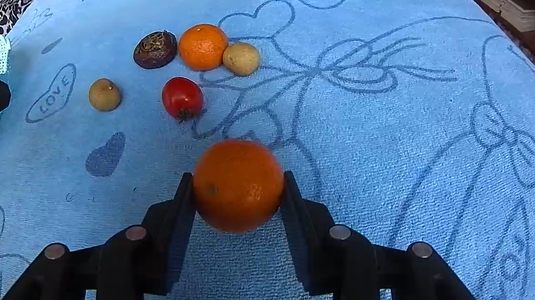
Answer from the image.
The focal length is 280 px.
Is the orange seen at (239, 176) too wide to fit between gripper fingers that open to 20 mm? True or false?
Answer:
true
Moving the dark brown fruit seen at (155, 50) horizontally to reach the tan fruit seen at (241, 58): right or left?
Answer:
right
in the frame, does the orange seen at (239, 176) sit left or right of the dark brown fruit seen at (155, 50)?
Answer:
right
Does the red tomato seen at (180, 93) measure under 50 mm across? True or false?
Answer:
true
With the gripper camera fixed, should the red tomato seen at (180, 93) be shifted right or left to centre it horizontally?
Answer:
right
camera-relative depth of the orange seen at (239, 176) versus the tan fruit seen at (241, 58): closer or farther?
Answer:
closer
Is the tan fruit seen at (241, 58) too wide for a 60 mm grip? True or false?
Answer:
false
In the photo, compared with the tan fruit seen at (241, 58), is the orange seen at (239, 176) down or up?
Answer:
down
